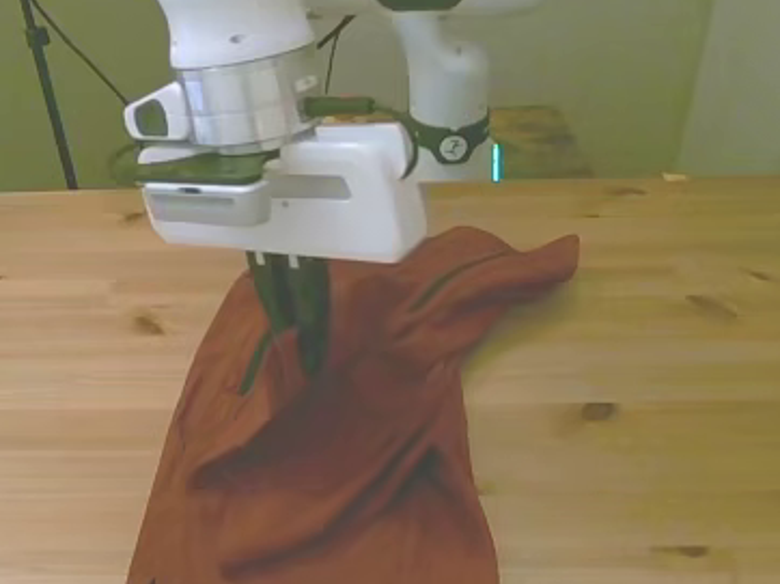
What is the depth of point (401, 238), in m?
0.480
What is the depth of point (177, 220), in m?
0.576
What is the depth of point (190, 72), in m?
0.486
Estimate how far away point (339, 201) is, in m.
0.491
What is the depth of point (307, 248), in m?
0.521
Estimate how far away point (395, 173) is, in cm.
47.5
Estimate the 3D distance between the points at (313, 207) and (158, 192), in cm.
12.7
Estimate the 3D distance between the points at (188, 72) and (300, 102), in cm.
6.6
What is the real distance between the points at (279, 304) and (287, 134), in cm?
12.8
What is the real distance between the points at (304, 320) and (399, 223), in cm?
11.4
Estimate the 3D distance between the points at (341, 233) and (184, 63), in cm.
13.2
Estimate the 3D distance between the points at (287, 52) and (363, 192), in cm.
9.2
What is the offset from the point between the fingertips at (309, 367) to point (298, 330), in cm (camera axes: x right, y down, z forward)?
-0.7, -2.8, -2.5
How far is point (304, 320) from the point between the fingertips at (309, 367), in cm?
4.8
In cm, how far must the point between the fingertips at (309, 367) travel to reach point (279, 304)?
5.5
